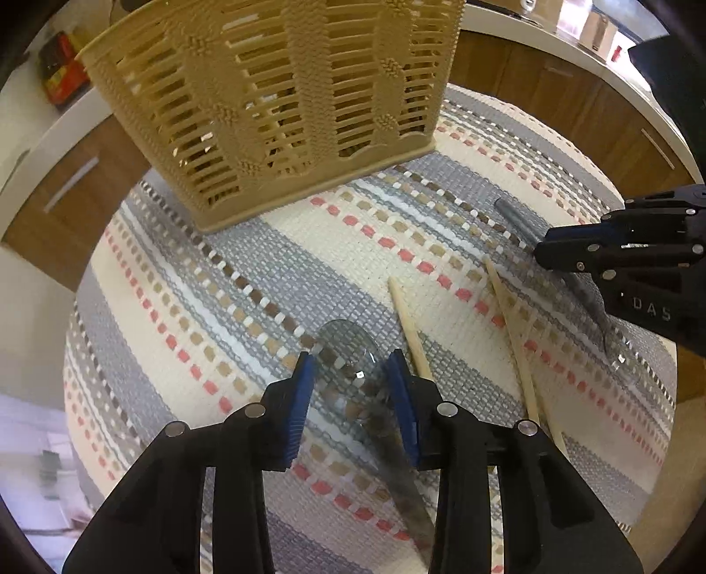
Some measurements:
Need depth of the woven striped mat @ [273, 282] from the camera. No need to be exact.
about 145mm

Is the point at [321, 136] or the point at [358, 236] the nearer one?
the point at [321, 136]

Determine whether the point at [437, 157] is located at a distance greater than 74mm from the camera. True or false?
true

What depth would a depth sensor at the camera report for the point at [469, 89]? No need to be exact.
about 375mm

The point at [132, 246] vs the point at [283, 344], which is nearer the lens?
the point at [283, 344]

